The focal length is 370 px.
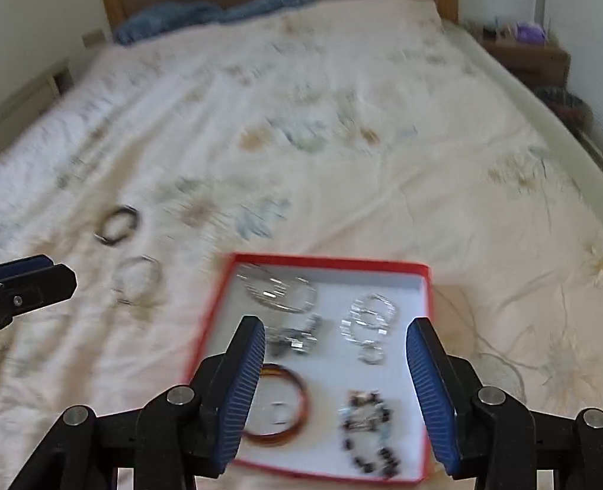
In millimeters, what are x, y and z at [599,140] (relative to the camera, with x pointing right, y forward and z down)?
(1254, 1119, -437)

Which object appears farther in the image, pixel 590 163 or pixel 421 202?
pixel 590 163

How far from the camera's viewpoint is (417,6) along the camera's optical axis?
1.168 m

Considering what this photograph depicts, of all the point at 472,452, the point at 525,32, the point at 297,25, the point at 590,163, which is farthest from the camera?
the point at 525,32

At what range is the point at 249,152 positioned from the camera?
23.72 inches

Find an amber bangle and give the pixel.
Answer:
(282, 406)

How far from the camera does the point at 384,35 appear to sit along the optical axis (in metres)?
1.058

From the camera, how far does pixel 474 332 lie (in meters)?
0.311

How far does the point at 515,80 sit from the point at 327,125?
2.151 feet

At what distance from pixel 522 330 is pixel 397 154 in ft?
1.058

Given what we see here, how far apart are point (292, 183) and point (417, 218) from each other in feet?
0.609

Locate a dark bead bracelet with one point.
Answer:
(368, 432)

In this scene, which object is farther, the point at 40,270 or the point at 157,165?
the point at 157,165

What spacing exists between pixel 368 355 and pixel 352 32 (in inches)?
45.34

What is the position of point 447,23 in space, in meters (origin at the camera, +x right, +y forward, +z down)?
(0.602, 1.252, -0.941)

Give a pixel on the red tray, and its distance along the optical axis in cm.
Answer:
(326,262), 36.7 cm

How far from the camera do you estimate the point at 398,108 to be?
650 mm

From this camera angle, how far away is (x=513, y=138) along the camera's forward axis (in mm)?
519

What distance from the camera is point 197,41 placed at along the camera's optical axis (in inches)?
48.76

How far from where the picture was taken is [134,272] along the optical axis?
17.58 inches
